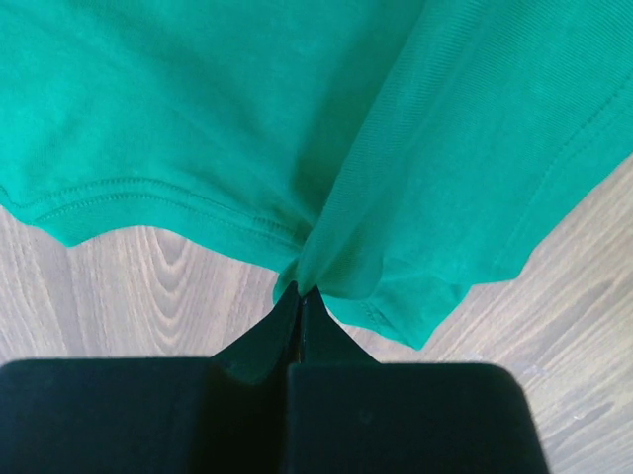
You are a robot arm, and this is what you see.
Checking: how far is the spot at (194, 77) from my camera right now, in cm? Just the number. Answer: 15
The spot at (532, 170) is how far from the camera, in cm? Just the number. Answer: 15
please estimate depth for the spot at (168, 75)
I need it in cm. Just the number. Answer: 15
Estimate the camera's range to the spot at (582, 410). I need it in cm. Just the number. Answer: 25
